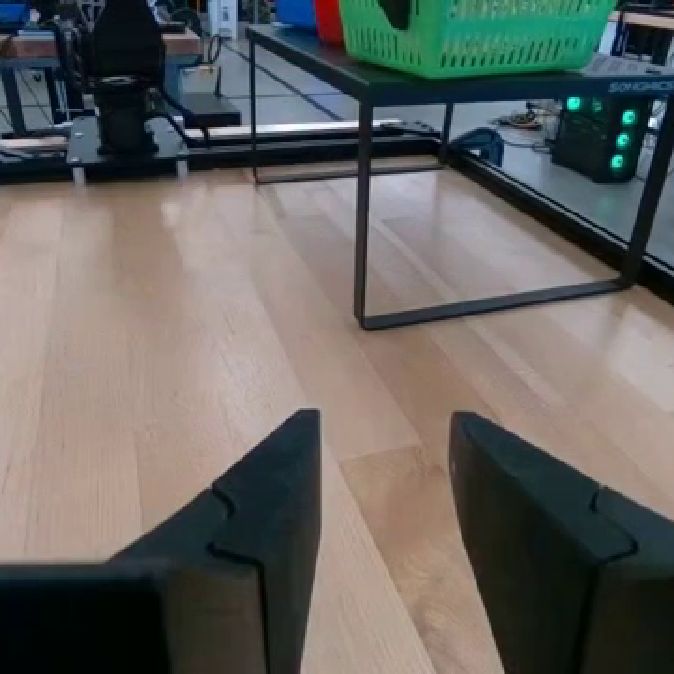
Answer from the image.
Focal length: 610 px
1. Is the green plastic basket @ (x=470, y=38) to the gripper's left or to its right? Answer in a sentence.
In the photo, the green plastic basket @ (x=470, y=38) is found to the right of the gripper.
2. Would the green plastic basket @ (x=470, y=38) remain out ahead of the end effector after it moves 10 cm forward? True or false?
true
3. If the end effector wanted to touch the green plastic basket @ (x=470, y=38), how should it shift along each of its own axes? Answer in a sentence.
Using the gripper's own axes, the move from the fingertips to the green plastic basket @ (x=470, y=38) is 6.2 cm to the right, 9.1 cm up and 26.9 cm forward.
